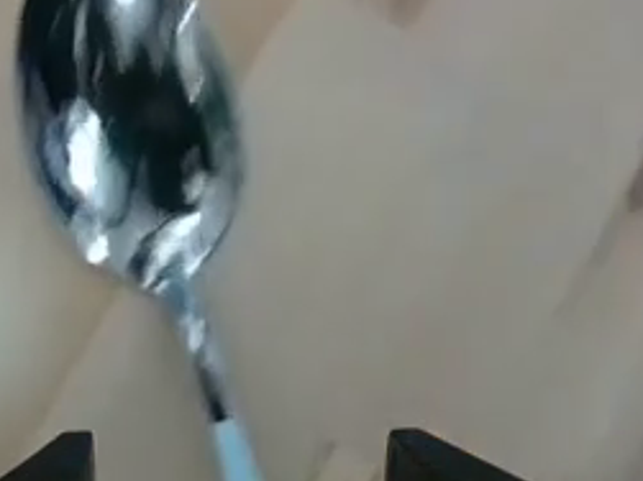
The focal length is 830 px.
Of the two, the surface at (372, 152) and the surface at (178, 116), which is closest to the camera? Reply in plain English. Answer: Comparing how far the surface at (372, 152) and the surface at (178, 116) are from the camera, the nearer is the surface at (178, 116).
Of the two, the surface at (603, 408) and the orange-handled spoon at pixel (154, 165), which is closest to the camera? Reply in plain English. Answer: Comparing how far the surface at (603, 408) and the orange-handled spoon at pixel (154, 165) are from the camera, the nearer is the orange-handled spoon at pixel (154, 165).
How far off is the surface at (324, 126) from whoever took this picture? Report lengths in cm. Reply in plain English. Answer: Seen from the camera, the surface at (324, 126) lies at a depth of 15.2 centimetres.
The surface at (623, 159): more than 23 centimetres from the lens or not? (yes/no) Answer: No.
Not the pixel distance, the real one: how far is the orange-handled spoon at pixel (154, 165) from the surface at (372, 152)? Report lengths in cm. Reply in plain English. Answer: The 3D distance between the orange-handled spoon at pixel (154, 165) and the surface at (372, 152) comes to 4.4 centimetres.
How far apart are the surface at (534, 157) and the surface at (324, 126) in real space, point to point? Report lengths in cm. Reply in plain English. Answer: The distance of the surface at (534, 157) from the surface at (324, 126) is about 3.9 centimetres.
